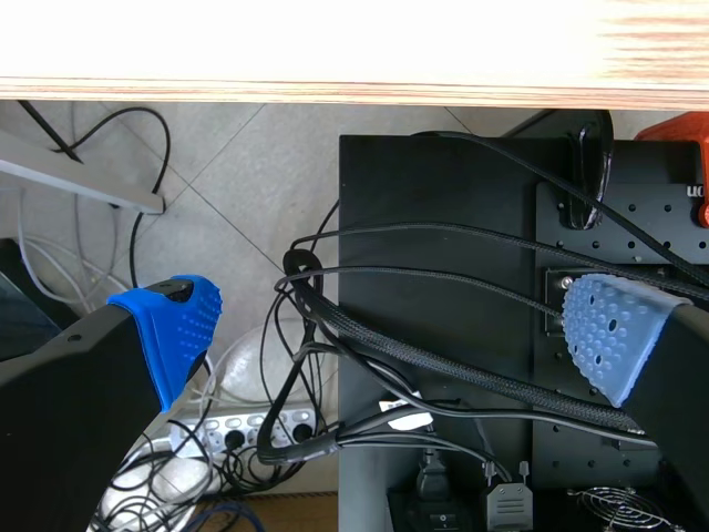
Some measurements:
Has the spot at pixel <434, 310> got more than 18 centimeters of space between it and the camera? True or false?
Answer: True
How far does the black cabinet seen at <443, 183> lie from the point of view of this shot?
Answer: About 36.0 centimeters.
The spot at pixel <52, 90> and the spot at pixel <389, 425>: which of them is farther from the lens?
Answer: The spot at pixel <389, 425>, by depth.
